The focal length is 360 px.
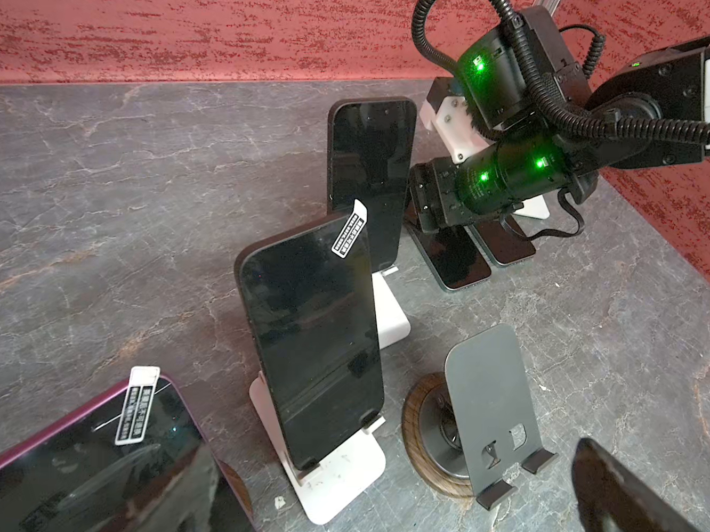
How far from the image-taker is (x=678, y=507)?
300mm

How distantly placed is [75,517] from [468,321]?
0.318m

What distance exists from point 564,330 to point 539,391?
8.7 centimetres

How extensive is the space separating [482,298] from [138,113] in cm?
45.5

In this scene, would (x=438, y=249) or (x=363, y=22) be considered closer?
(x=438, y=249)

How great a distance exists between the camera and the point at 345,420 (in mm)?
241

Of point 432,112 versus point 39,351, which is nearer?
point 39,351

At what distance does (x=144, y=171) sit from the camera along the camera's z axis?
16.17 inches

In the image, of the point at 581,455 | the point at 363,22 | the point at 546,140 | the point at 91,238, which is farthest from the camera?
the point at 363,22

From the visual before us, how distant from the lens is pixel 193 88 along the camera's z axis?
1.658 feet

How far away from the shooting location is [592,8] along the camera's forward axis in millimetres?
601

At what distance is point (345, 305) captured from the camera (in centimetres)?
20.8

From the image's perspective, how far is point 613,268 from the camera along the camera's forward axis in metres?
0.464

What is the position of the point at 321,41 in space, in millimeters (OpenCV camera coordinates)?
(-50, -331, 568)

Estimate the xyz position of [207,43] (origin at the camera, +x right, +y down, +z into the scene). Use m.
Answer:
(-0.199, -0.288, 0.514)

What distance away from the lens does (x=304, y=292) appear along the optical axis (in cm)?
18.9

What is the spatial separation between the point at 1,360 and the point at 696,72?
0.473 meters

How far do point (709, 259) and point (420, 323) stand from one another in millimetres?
543

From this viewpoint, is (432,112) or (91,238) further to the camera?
(432,112)

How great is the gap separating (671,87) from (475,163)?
0.510 feet

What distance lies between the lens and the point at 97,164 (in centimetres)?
40.4

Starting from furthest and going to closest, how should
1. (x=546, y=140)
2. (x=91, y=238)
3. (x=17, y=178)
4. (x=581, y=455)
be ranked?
(x=17, y=178)
(x=91, y=238)
(x=546, y=140)
(x=581, y=455)

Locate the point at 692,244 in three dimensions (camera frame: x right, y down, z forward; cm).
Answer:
(56.8, -3.4, 54.5)
